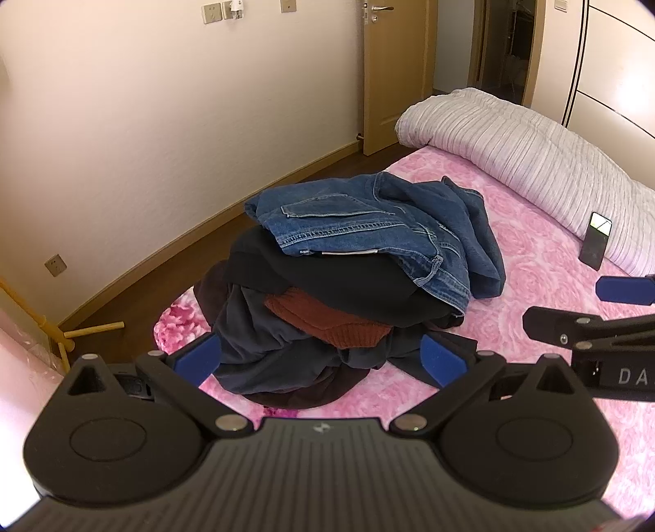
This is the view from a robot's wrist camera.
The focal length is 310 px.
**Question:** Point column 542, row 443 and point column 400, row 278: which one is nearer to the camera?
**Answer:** Point column 542, row 443.

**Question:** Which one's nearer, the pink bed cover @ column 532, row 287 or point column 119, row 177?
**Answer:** The pink bed cover @ column 532, row 287.

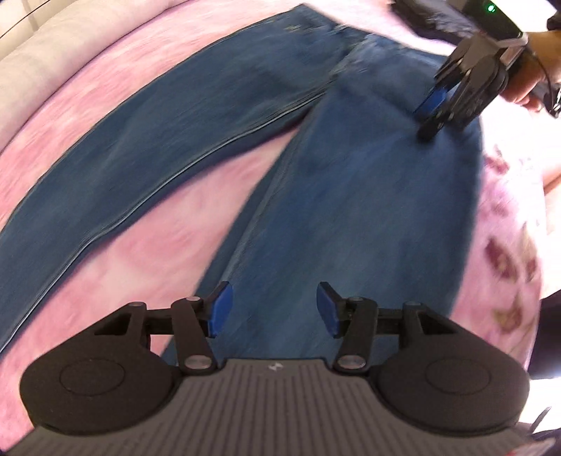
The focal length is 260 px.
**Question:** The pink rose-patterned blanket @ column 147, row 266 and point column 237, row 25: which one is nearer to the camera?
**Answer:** The pink rose-patterned blanket @ column 147, row 266.

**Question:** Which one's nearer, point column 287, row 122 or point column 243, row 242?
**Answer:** Point column 243, row 242.

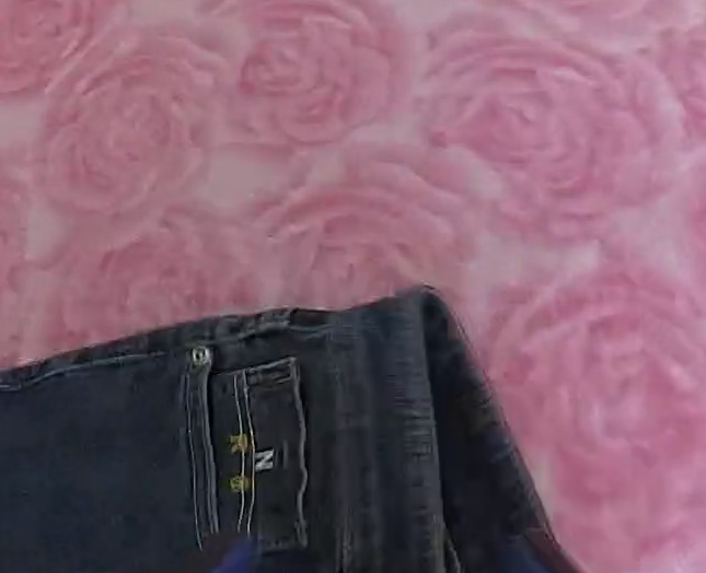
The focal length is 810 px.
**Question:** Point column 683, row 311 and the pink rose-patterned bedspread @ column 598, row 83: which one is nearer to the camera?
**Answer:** Point column 683, row 311.

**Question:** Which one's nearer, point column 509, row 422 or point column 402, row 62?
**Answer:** Point column 509, row 422.

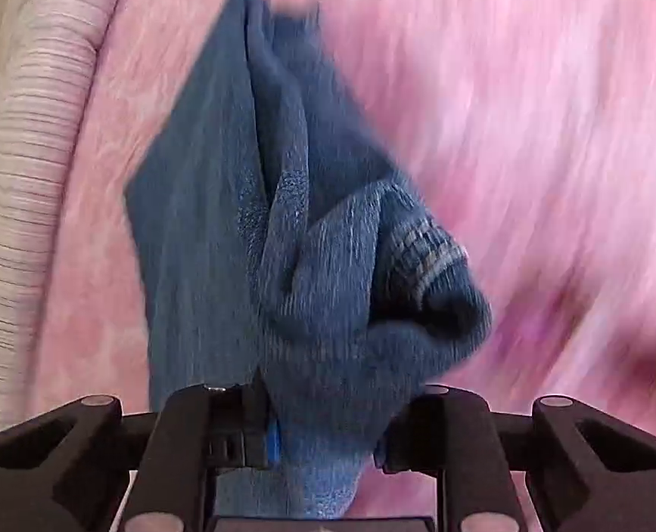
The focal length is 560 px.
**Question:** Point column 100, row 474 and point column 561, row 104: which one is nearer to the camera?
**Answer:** Point column 100, row 474.

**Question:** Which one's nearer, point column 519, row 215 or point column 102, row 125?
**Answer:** Point column 519, row 215.

